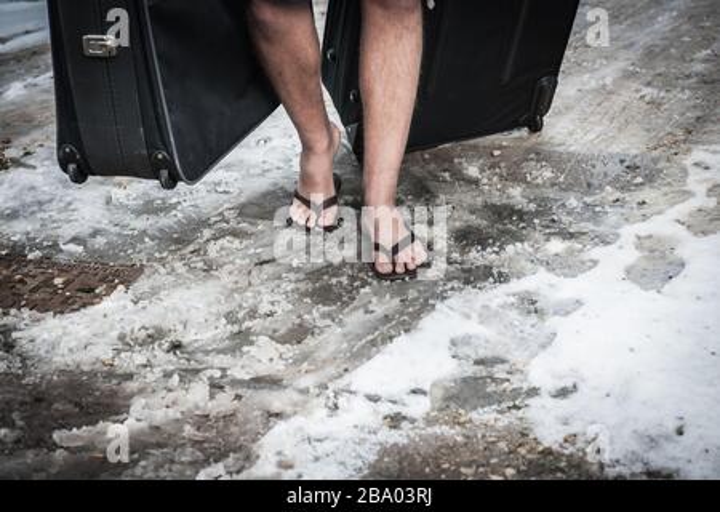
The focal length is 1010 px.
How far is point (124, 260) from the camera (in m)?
2.072
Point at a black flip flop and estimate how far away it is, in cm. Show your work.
Pixel: (392, 261)
Opposite edges: (375, 276), (416, 239)
Apparent size = √((416 − 375)² + (276 − 239)²) = 55 px
True size ≈ 11.0 cm
Depth = focal length × true size / apparent size = 1010 × 11.0 / 55 = 202.0 cm
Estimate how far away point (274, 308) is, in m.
1.923
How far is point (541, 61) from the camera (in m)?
2.350
